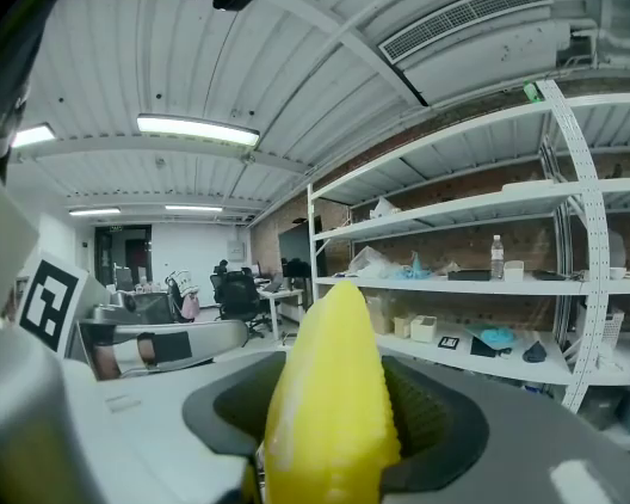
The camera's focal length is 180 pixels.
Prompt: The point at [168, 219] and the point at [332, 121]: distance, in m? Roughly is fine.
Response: 4.6 meters

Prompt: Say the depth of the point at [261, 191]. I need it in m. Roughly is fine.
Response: 3.8 meters

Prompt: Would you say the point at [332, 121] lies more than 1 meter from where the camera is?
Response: yes

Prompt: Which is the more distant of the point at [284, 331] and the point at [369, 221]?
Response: the point at [284, 331]

